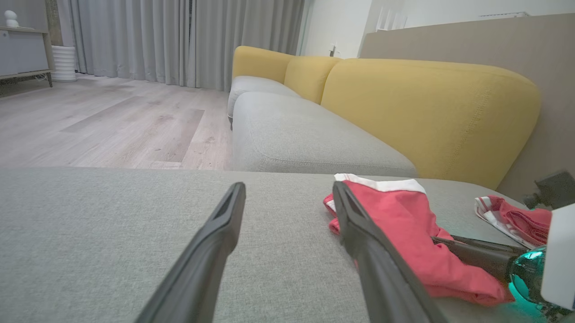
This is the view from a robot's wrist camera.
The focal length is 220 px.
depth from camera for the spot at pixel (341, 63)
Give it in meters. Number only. 1.464
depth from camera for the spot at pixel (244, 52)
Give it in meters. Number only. 2.543
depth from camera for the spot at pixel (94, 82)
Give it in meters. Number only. 2.530
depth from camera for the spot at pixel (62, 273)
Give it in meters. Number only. 0.162
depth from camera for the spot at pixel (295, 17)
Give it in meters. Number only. 3.241
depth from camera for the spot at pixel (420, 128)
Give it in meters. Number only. 0.772
